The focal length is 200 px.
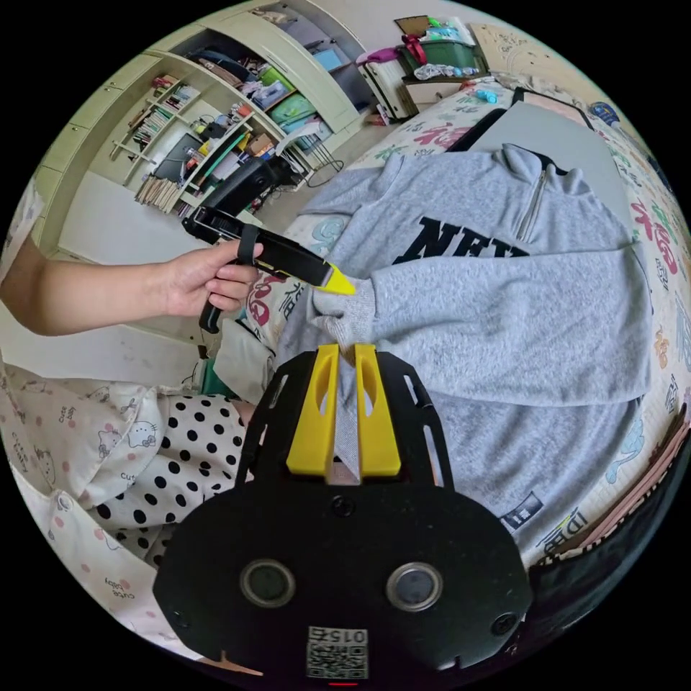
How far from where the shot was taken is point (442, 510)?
0.042 metres

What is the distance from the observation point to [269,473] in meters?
0.057

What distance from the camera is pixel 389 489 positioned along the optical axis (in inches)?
1.92

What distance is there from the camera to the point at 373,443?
6.8 centimetres

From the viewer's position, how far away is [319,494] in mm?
48

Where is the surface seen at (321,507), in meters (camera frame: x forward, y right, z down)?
(0.045, -0.007, 0.041)

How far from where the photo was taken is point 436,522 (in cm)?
3.9

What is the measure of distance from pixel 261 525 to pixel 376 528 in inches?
1.17

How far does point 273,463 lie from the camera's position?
2.37 inches

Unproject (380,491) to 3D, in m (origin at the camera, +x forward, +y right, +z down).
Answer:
(0.049, 0.009, 0.039)

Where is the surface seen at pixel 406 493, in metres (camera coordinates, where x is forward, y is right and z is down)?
(0.048, 0.017, 0.039)

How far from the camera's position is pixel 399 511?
0.043m

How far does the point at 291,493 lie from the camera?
4.8 cm
